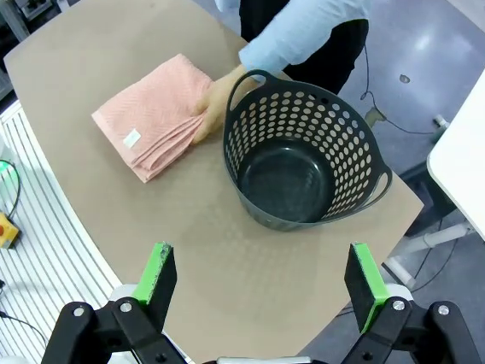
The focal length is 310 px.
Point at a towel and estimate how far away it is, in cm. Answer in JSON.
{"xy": [146, 120], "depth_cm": 62.9}
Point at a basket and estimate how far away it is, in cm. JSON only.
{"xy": [306, 167], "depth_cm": 66.3}
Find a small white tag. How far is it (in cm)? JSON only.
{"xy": [133, 137], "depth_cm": 61.5}
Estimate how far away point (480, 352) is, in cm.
125.1
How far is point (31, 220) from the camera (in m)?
0.725
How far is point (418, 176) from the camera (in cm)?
124.8
